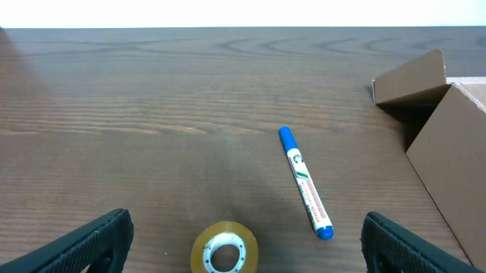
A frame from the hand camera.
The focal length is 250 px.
**Which side of the marker at (317, 214), left or right in the camera view, faces away from the tape roll at (225, 233)?**
right

**A guess about which side of the marker at (317, 214) the tape roll at (225, 233) is on turned out correct. Which side was guessed, left or right?**
left

**If this photo were mirrored left to right, would the part of the box at (446, 152) end up on the left half?**
yes

